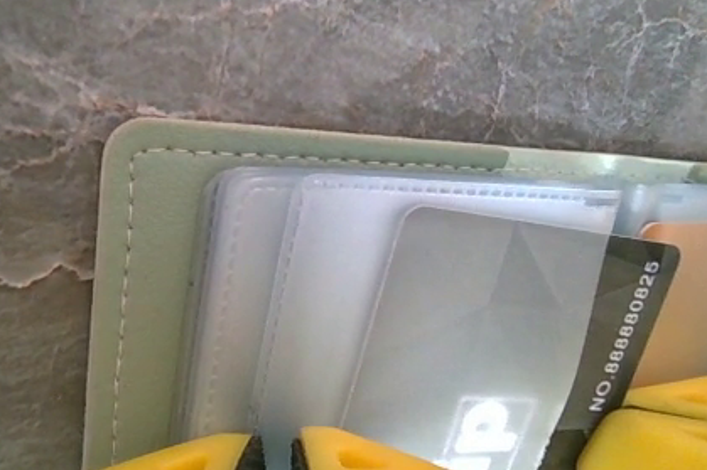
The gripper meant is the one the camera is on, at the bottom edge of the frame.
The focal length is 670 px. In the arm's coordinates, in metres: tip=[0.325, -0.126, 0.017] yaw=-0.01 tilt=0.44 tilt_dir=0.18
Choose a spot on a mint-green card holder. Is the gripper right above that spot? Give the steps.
Mint-green card holder: at (142, 295)
Going straight down, the gripper lands at: (268, 457)
Offset right in the picture ≈ -0.013 m
Offset up in the picture ≈ 0.025 m
Picture right, in the arm's axes = (cos(yaw), sin(yaw)) = (cos(-0.01), sin(-0.01)) = (1.000, -0.010)
Picture up, in the arm's axes = (-sin(yaw), cos(yaw)) = (0.010, 1.000)
Move = offset right · picture right + offset up · picture up = -0.013 · (1.000, -0.010) + 0.025 · (0.010, 1.000) = (-0.013, 0.025) m
Target = tip + move = (0.325, -0.126) + (-0.013, 0.025) = (0.312, -0.101) m
Length of the move = √((-0.013)² + 0.025²) = 0.028 m
Lined up (within 0.02 m)? 0.028 ≥ 0.02, so no
